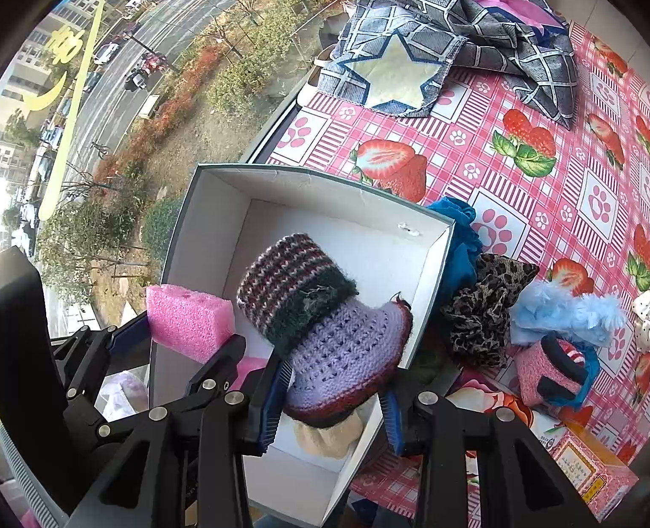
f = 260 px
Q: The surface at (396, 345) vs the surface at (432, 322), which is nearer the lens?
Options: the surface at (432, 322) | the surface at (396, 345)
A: the surface at (396, 345)
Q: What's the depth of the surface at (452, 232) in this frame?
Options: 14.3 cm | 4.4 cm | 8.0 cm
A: 14.3 cm
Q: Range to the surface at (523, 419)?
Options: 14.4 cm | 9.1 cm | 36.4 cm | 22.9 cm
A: 14.4 cm
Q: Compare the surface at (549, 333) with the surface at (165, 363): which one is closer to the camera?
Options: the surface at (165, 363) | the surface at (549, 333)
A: the surface at (549, 333)
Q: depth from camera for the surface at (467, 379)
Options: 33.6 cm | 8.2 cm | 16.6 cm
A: 16.6 cm
